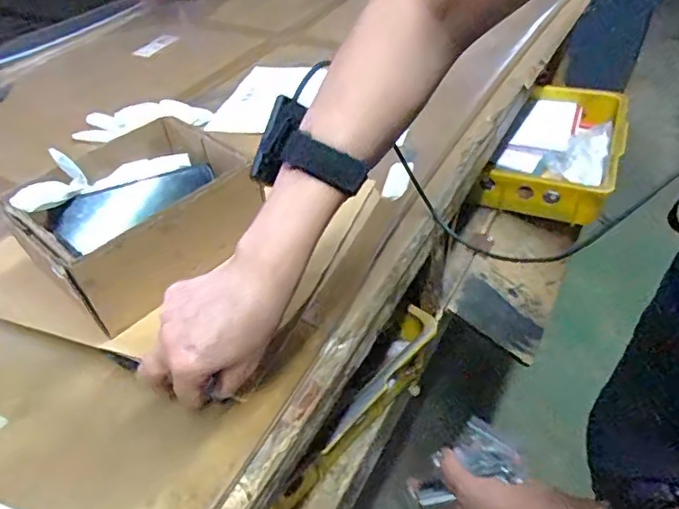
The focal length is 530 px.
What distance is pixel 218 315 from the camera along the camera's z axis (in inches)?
14.59

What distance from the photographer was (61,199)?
1.704 ft

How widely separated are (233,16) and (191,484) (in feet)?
3.592

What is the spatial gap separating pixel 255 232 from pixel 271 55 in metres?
0.728

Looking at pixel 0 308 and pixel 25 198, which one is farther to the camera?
pixel 0 308

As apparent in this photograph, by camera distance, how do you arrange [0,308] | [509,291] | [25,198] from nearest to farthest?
1. [25,198]
2. [0,308]
3. [509,291]

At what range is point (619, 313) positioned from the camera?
4.279ft

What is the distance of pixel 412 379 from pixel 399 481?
2.007ft

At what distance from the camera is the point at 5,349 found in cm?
51.9

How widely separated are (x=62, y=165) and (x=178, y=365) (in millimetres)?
280

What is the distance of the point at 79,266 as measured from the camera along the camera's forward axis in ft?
1.400

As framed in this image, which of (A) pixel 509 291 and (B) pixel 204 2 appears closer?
(A) pixel 509 291

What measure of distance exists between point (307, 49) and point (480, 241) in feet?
1.610

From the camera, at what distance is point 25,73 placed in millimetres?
1060

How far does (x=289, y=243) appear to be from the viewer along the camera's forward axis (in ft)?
1.219

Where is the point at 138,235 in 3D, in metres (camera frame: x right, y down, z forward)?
(-0.174, -0.016, 0.459)

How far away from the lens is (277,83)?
0.907m

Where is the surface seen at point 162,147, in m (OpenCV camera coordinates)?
(-0.194, -0.118, 0.583)

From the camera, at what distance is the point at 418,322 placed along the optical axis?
2.199 ft

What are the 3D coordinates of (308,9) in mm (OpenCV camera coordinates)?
(-70, -546, 1182)

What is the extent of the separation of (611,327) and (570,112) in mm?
557

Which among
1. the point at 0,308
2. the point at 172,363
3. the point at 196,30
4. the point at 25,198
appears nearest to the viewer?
the point at 172,363

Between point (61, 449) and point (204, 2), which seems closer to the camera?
point (61, 449)
